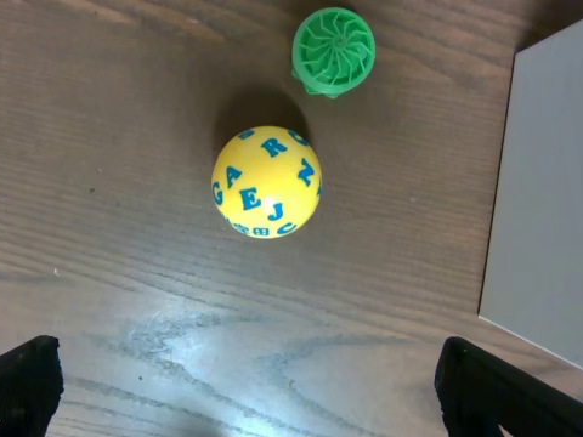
To grasp the ball at pixel column 266, row 182, the gripper must open about 6.0 cm.
When the ball at pixel column 266, row 182 and the green round toy at pixel column 333, row 50 are compared by distance to the camera, the closer is the ball.
